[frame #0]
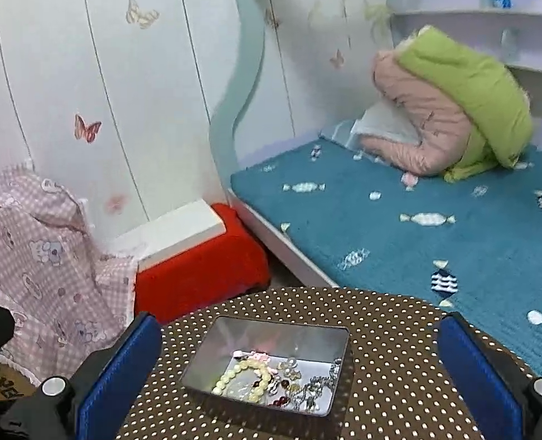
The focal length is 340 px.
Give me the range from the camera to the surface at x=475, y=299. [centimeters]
about 67.7cm
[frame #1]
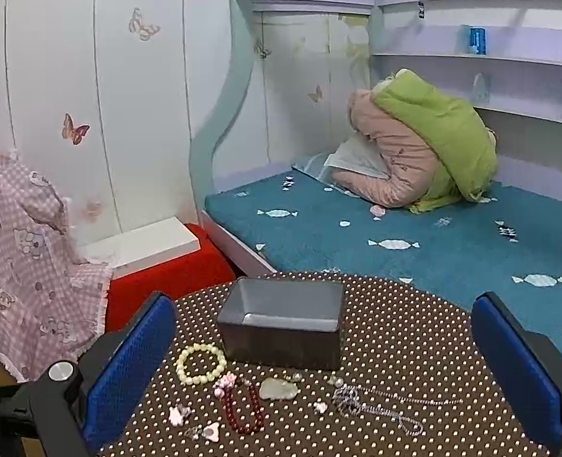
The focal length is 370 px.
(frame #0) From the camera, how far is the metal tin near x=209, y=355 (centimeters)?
about 33.6cm
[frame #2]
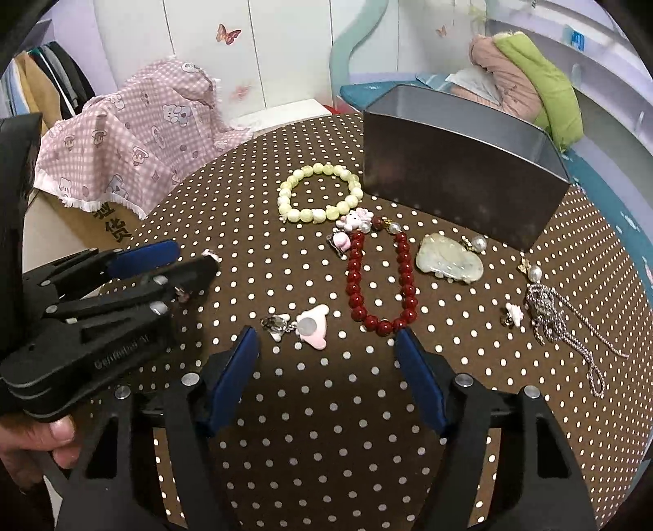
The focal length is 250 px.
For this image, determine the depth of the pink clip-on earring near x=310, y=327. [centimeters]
about 12.6cm
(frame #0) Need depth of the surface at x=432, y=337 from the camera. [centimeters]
about 33.5cm
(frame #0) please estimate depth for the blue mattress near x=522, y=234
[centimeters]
about 79.4cm
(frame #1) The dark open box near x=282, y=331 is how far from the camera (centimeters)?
about 39.4cm
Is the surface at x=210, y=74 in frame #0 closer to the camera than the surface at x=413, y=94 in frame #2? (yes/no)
no
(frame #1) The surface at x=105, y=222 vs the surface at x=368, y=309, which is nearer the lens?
the surface at x=368, y=309
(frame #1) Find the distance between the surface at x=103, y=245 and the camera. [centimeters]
about 144.9cm
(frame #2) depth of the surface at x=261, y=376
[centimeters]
about 11.8cm
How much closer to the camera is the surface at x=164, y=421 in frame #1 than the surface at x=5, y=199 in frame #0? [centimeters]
52.2cm
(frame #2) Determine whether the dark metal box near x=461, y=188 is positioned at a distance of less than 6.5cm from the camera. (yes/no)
no
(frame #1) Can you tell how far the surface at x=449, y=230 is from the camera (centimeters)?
about 122.7cm
